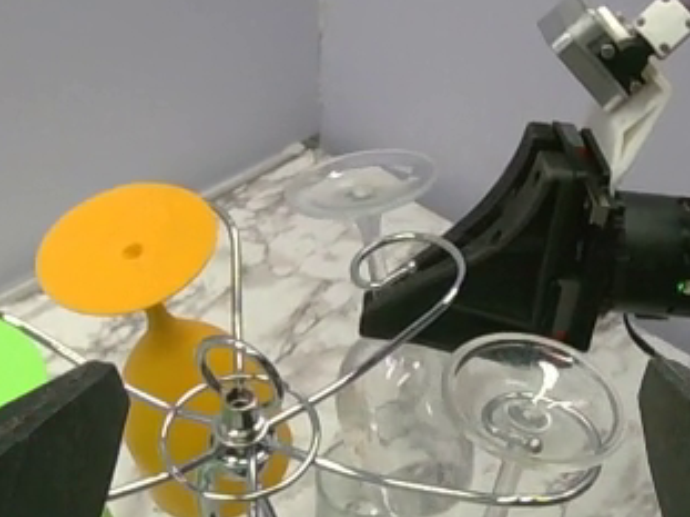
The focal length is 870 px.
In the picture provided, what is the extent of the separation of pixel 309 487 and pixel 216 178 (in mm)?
446

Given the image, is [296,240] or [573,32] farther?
[296,240]

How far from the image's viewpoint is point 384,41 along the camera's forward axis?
97.6cm

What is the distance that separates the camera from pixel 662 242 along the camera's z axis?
36.6 centimetres

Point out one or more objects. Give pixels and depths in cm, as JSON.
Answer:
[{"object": "rack", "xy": [229, 420], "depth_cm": 30.8}]

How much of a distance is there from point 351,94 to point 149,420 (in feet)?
2.291

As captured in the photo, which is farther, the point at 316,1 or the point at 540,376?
the point at 316,1

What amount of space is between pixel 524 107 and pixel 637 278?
0.541 meters

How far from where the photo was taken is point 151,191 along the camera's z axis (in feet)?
1.311

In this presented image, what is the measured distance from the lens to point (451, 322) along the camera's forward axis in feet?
1.274

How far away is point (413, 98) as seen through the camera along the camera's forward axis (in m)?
0.985

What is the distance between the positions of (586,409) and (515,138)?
0.622m

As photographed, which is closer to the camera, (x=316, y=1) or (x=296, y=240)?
(x=296, y=240)

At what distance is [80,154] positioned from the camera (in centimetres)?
85.9

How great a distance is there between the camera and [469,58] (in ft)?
2.959

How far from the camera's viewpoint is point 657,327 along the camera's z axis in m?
0.846

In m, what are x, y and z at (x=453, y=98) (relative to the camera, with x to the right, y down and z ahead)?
(0.119, -0.173, 0.942)

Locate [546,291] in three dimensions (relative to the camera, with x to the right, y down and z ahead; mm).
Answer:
(87, 14, 370)
